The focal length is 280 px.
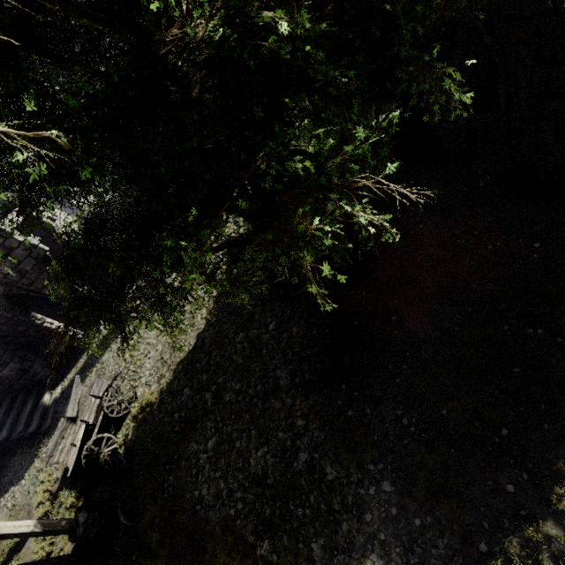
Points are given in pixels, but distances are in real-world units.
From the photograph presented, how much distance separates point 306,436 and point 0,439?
1494cm

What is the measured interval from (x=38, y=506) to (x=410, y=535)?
1328 centimetres

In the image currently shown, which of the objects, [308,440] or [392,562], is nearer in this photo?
[392,562]

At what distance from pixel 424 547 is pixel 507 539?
4.39 feet

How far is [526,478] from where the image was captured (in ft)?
15.5

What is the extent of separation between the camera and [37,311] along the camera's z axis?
15.7 meters

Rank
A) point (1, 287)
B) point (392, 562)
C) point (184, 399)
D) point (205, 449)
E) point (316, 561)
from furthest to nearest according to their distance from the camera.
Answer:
point (1, 287) > point (184, 399) > point (205, 449) > point (316, 561) > point (392, 562)

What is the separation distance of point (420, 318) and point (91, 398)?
12440mm

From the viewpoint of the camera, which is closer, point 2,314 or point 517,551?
point 517,551

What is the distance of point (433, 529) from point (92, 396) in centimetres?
1204

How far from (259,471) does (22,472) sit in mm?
12564

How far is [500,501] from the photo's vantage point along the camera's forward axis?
4.77 metres

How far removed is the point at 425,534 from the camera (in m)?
5.03

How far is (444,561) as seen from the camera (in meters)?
4.75

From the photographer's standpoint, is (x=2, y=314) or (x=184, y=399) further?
(x=2, y=314)

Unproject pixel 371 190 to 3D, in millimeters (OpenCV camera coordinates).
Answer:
(3320, -3452, 10570)

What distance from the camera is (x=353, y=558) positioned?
5.38 metres

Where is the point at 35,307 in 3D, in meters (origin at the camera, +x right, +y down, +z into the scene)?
(-13.71, 1.40, 15.70)

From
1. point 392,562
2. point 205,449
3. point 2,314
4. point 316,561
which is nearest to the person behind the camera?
point 392,562

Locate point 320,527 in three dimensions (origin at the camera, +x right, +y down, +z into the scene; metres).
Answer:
(0.79, 5.13, 5.92)

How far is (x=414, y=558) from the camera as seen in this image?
4.95 metres

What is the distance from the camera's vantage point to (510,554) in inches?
171

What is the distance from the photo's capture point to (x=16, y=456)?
13258 mm
